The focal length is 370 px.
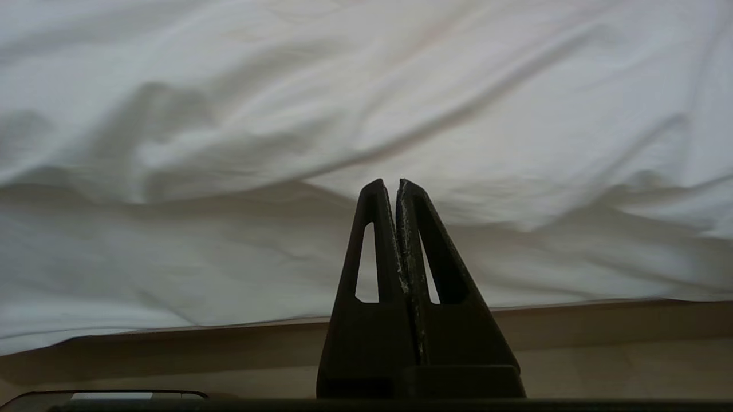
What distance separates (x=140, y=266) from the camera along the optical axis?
0.400 metres

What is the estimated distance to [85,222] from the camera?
0.359 metres

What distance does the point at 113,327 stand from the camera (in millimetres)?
451

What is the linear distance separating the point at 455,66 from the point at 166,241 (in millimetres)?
326

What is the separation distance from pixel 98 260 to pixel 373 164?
348mm

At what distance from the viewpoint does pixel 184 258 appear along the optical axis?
394 mm

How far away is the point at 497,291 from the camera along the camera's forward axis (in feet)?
1.398

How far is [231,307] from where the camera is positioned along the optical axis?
0.437 metres

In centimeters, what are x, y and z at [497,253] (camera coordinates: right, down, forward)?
(13.3, 4.8, 38.0)

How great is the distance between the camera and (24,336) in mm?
453

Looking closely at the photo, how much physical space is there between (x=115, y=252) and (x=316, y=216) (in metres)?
0.229

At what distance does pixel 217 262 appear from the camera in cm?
39.8

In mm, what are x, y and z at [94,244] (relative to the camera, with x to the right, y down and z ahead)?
(-286, 38, 381)
